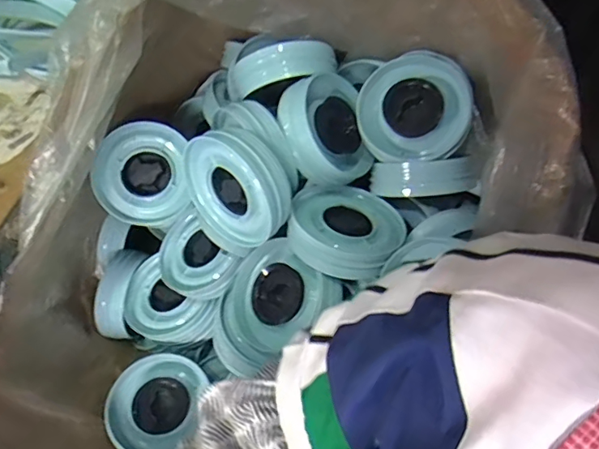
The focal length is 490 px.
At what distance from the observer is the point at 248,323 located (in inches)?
23.66

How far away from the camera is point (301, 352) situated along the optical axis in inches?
11.73

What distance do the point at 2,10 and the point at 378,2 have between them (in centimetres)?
52.5

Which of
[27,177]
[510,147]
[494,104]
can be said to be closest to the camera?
[510,147]

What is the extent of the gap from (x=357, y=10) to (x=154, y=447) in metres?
0.61

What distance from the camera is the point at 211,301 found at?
2.251ft

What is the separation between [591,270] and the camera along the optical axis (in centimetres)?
16.3

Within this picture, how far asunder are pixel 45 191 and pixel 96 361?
30.9cm

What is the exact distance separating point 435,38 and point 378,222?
0.23 m

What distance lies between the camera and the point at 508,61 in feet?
1.69

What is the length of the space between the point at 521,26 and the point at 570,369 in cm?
41.4

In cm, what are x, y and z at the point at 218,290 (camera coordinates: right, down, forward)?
(-10.8, 8.9, 67.8)

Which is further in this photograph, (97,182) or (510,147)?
(97,182)

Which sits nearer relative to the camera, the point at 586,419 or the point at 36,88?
the point at 586,419

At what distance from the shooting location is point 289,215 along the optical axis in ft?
1.79

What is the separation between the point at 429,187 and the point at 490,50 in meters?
0.17

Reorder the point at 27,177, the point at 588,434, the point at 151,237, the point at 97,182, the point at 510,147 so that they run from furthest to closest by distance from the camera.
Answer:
1. the point at 151,237
2. the point at 97,182
3. the point at 27,177
4. the point at 510,147
5. the point at 588,434

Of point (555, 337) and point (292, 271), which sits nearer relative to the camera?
point (555, 337)

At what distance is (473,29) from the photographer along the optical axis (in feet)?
1.72

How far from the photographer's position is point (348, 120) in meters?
0.61

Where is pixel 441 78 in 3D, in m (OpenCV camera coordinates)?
(0.174, -0.179, 0.589)

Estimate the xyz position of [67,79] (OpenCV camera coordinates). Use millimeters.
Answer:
(-234, -148, 516)

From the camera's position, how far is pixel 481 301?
177 millimetres
